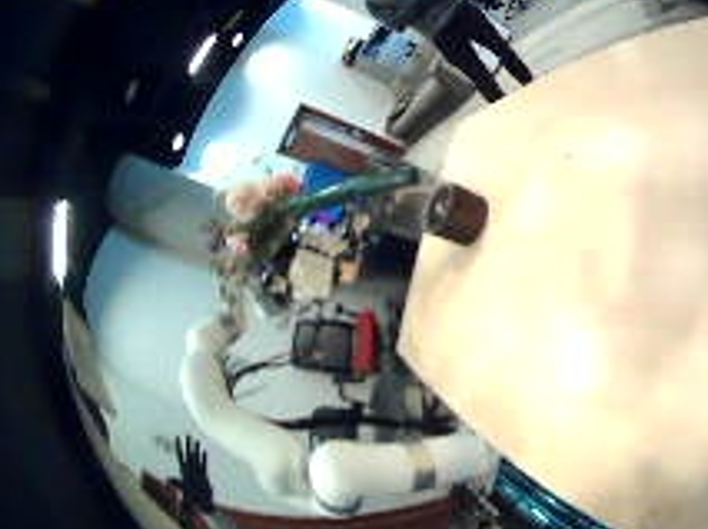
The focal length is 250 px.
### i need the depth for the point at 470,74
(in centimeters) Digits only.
123.4

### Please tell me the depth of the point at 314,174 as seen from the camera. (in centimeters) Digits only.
200.5

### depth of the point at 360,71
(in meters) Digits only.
3.878

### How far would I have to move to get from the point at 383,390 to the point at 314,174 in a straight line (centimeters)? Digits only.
157.6

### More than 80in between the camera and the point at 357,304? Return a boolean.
true

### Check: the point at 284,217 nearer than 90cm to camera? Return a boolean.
true

